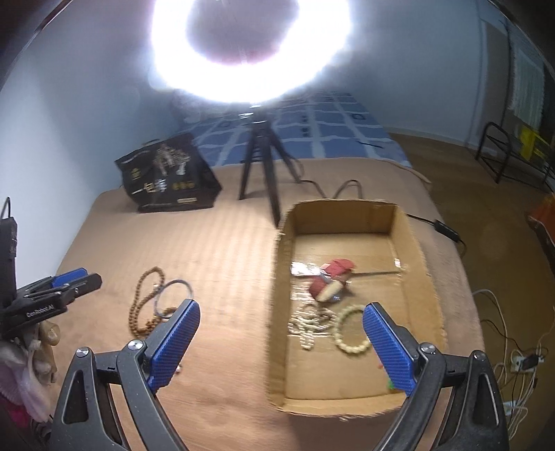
From this vantage point, how far off is the surface at (180, 245)? Answer: around 0.368 meters
camera to the surface at (179, 84) longer than camera to the surface at (305, 121)? True or false? Answer: false
Looking at this photo, what's the depth of the surface at (149, 337)? Answer: around 0.073 meters
